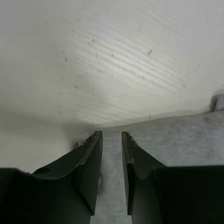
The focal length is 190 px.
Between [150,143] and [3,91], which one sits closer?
[3,91]

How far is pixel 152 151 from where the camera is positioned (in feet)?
0.65

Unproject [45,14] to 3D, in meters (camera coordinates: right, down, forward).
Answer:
(-0.052, -0.076, 0.148)

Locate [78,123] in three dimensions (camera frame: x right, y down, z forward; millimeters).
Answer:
(-31, 11, 175)

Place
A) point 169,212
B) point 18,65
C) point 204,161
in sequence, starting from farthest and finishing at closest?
point 204,161
point 18,65
point 169,212

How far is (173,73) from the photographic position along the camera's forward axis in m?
0.19

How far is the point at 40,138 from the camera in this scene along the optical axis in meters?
0.17

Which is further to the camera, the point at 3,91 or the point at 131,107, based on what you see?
the point at 131,107

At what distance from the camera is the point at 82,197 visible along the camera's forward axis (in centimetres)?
8.4

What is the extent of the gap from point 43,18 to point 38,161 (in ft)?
0.40

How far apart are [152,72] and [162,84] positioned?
1.8cm

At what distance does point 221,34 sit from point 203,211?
0.743ft

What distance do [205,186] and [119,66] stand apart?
154 mm

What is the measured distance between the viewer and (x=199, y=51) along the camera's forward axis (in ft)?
0.65

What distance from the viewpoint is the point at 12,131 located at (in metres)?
0.16

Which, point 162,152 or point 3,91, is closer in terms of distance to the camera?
point 3,91

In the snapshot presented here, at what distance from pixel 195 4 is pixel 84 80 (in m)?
0.13

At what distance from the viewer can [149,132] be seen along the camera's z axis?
194 mm

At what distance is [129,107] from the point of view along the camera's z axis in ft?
0.61

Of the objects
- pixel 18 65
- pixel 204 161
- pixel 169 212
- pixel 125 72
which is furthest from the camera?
pixel 204 161

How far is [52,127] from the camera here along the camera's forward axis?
169mm

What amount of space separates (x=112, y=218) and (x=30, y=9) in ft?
0.69

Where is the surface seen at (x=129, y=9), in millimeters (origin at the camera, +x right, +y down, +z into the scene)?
(15, -91, 166)
